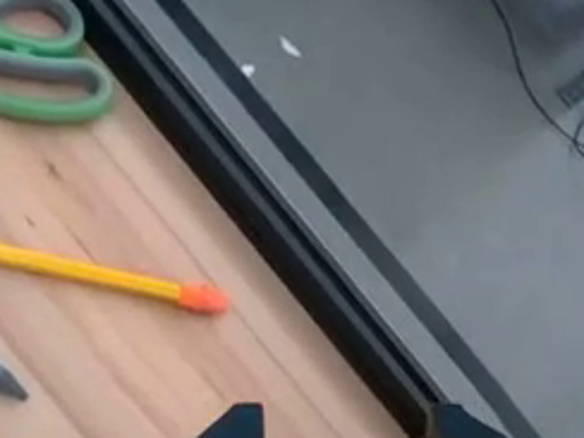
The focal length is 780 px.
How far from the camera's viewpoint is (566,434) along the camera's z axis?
1762mm

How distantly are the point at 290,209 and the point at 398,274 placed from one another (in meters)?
1.367

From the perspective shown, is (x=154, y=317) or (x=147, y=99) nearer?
(x=154, y=317)

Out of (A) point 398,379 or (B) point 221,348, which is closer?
(B) point 221,348

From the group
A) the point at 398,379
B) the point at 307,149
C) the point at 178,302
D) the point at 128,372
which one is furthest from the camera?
the point at 307,149

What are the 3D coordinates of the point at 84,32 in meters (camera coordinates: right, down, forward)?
(-0.102, -0.091, 0.391)

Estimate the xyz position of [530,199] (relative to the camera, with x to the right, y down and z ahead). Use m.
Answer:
(0.658, -0.048, 2.175)

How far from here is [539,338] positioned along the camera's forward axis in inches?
74.17

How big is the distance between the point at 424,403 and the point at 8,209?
0.690 feet

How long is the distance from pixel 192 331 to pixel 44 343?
6.7 cm

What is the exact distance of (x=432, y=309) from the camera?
1.726m

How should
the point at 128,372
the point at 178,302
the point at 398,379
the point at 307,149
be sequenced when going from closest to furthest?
the point at 128,372 → the point at 178,302 → the point at 398,379 → the point at 307,149

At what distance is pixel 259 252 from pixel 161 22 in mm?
1436

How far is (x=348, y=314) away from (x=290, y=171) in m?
1.341

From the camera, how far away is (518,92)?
244.0cm

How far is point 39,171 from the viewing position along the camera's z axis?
0.342 meters

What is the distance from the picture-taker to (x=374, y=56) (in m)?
2.113

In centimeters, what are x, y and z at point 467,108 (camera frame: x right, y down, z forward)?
(49.4, -30.4, 223.9)

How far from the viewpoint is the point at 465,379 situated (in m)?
1.669

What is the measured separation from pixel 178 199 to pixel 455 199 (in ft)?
5.499

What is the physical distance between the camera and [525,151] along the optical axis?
2291mm

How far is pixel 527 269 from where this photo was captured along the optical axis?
200.5cm

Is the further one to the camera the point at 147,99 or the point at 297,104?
the point at 297,104
